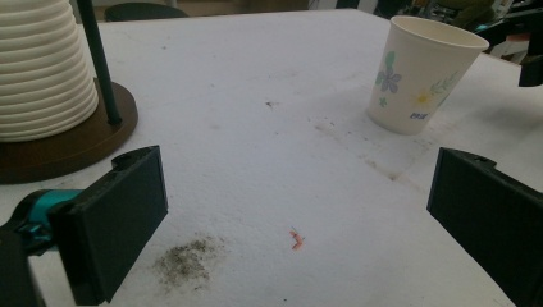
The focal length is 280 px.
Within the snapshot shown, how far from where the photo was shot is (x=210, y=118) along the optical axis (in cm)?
21.5

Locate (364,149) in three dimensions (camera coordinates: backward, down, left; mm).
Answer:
(-214, -2, -72)

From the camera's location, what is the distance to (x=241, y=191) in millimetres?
161

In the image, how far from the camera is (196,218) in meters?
0.14

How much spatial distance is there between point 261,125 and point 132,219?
155 mm

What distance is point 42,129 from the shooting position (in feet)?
0.50

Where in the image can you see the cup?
(424, 72)

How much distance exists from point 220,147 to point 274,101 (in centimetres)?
8.4

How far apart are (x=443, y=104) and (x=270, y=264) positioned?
282mm

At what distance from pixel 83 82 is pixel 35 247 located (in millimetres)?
136

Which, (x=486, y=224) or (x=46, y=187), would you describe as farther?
(x=46, y=187)

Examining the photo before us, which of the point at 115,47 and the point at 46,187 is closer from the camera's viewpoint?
the point at 46,187

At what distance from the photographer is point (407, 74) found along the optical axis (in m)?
0.21

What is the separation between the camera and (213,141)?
0.19 meters

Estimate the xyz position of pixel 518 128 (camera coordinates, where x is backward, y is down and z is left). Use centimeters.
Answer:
(-28.6, -2.4, -25.8)

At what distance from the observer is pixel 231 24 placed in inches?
16.26

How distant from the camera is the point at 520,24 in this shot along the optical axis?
0.935 ft

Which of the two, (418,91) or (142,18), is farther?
(142,18)
